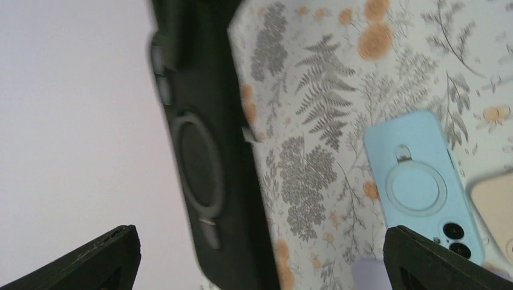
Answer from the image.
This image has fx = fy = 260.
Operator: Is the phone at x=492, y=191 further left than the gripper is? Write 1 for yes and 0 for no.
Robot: 0
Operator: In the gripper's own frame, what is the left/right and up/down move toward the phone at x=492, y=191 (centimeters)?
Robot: 19.8cm to the right / 5.9cm down
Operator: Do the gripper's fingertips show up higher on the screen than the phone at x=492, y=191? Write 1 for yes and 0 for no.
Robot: 0
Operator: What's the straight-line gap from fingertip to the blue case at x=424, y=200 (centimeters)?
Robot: Approx. 23.0cm
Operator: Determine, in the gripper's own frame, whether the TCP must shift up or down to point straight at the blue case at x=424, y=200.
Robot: Down
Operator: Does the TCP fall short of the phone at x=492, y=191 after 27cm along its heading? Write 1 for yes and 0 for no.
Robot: 0
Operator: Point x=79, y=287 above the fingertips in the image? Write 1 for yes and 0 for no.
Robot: 0
